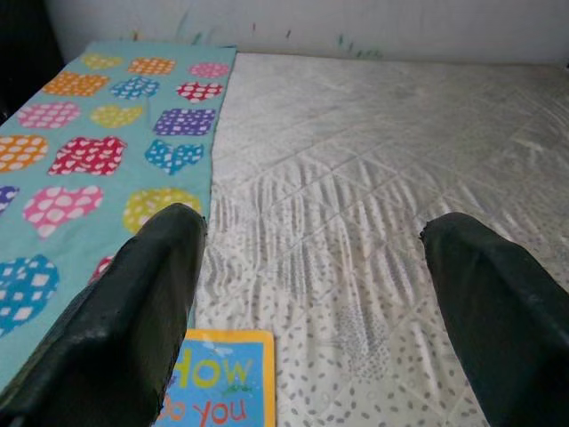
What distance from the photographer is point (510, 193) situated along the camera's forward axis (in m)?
0.736

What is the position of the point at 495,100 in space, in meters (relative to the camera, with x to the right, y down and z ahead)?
(0.644, -0.337, 1.098)

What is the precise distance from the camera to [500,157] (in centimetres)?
84.3

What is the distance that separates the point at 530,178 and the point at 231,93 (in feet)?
2.524

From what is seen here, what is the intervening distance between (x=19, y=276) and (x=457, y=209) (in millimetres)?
726

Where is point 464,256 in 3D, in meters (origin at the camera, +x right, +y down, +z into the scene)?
(0.041, 0.010, 0.082)

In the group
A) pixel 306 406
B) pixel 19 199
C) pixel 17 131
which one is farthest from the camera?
pixel 17 131

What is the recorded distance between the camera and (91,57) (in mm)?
1123

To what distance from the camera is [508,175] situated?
2.577ft

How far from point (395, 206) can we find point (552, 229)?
28.4 cm

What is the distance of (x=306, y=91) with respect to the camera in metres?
1.060

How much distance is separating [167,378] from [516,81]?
1.491 metres

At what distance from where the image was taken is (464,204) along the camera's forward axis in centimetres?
69.5

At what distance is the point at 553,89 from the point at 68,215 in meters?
1.449

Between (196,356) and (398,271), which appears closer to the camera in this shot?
(196,356)

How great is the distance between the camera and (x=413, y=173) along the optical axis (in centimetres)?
76.4

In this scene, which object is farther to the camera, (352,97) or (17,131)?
(352,97)

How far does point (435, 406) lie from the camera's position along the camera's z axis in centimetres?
41.0

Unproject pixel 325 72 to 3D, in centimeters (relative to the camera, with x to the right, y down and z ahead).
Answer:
(13.6, -45.8, 119.0)

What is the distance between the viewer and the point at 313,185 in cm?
71.5

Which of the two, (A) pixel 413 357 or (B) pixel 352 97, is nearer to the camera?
(A) pixel 413 357

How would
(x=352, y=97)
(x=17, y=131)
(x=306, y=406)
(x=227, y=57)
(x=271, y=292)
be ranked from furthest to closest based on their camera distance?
(x=227, y=57), (x=352, y=97), (x=17, y=131), (x=271, y=292), (x=306, y=406)

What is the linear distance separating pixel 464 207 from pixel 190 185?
1.722 feet
